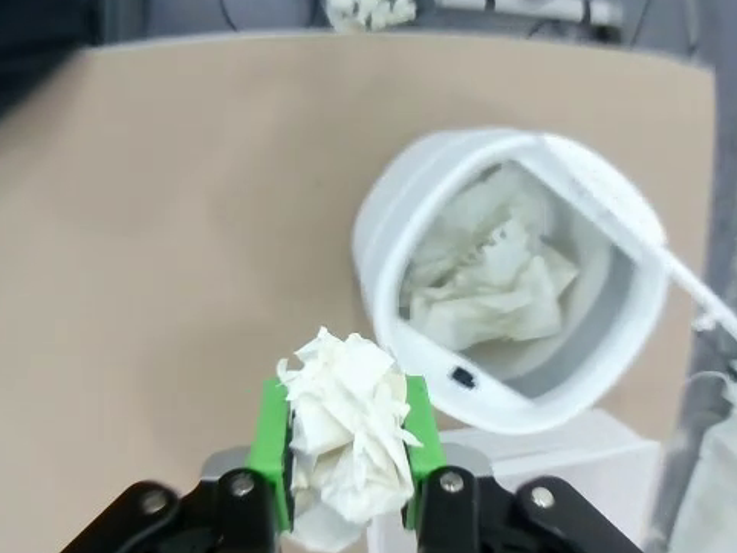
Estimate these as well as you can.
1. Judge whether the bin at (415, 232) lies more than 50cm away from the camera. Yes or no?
no
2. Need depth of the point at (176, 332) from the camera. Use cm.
36.2cm
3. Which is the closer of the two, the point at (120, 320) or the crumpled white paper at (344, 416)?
the crumpled white paper at (344, 416)
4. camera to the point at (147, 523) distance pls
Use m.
0.089m
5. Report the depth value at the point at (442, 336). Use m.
0.320m
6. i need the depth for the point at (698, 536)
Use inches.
59.1in
